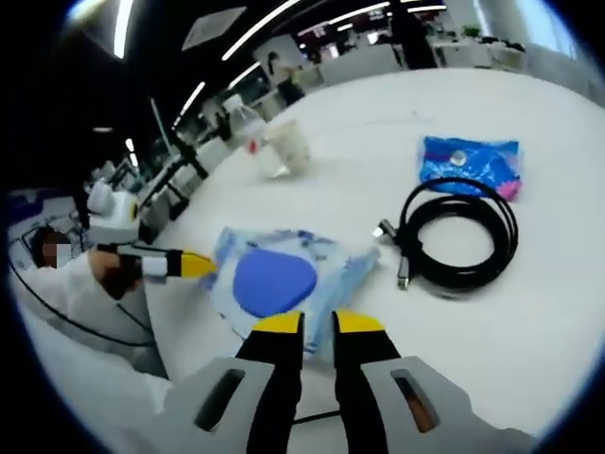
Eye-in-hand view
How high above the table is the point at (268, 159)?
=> approximately 0.041 m
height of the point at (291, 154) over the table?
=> approximately 0.041 m
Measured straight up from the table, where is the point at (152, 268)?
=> approximately 0.093 m
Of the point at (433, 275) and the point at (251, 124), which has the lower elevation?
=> the point at (433, 275)
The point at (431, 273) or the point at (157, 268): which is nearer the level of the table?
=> the point at (431, 273)
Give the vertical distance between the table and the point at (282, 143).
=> approximately 0.067 m
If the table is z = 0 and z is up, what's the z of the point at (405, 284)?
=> approximately 0.000 m
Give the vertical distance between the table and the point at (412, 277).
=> approximately 0.000 m
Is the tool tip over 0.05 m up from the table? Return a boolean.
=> false
